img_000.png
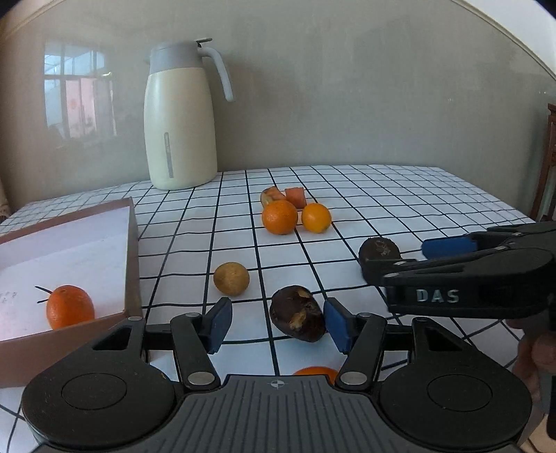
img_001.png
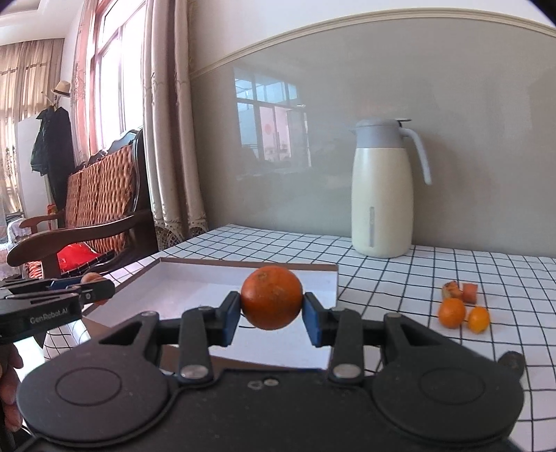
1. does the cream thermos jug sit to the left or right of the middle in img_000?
Left
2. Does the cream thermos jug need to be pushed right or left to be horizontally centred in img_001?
Left
